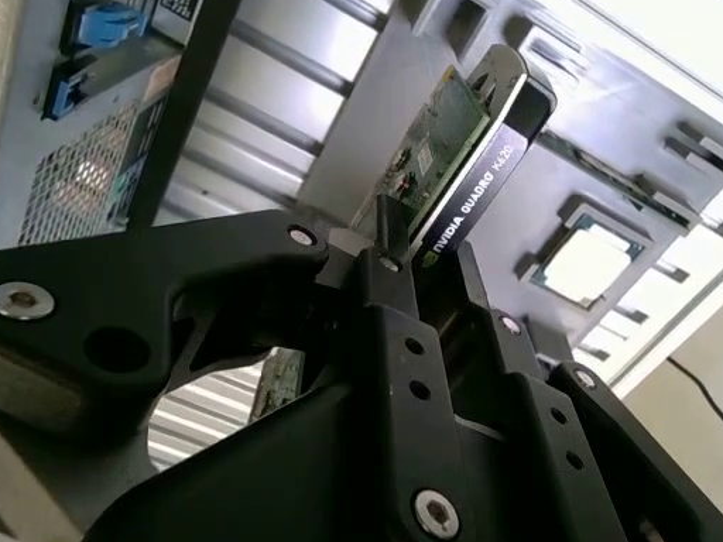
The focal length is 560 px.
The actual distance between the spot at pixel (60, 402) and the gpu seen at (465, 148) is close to 9.6 centimeters.
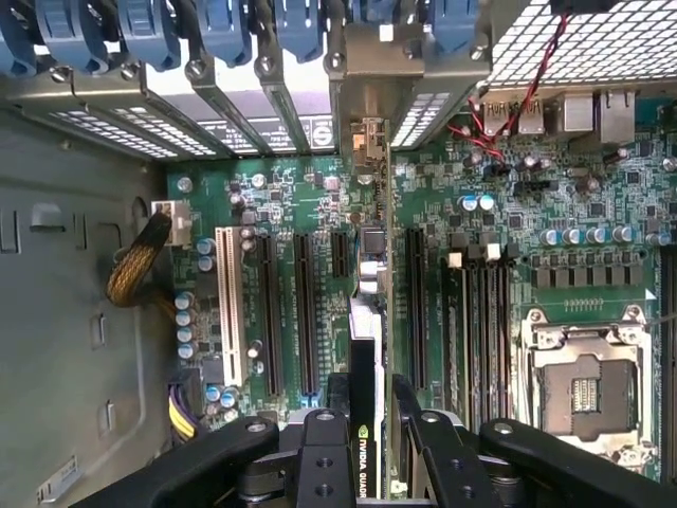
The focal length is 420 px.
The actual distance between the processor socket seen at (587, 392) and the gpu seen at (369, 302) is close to 16.1 centimeters.
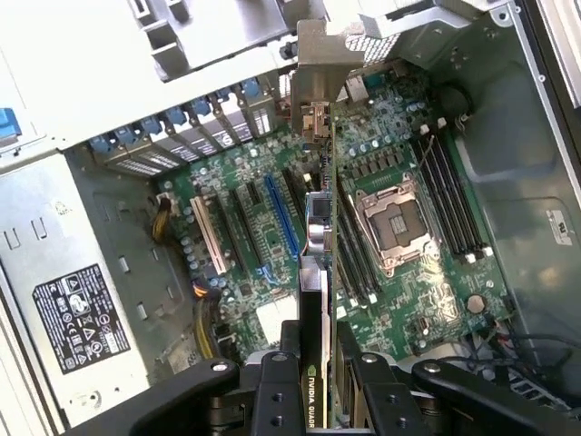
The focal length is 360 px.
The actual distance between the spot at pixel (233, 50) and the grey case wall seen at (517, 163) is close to 31.5 centimeters.
